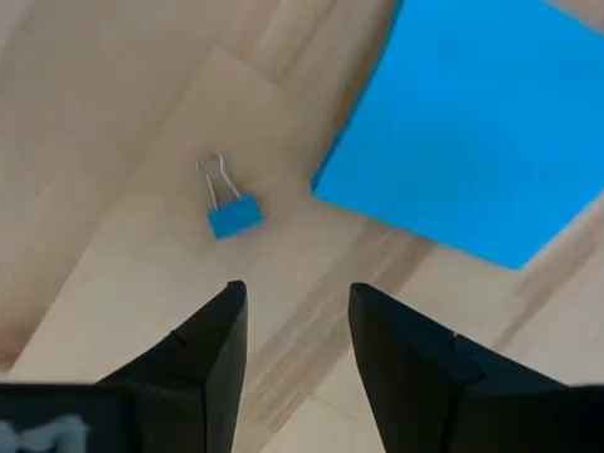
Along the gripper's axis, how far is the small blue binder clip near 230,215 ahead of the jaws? 23mm ahead.
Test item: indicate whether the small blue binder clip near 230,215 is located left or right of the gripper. Left, I think.
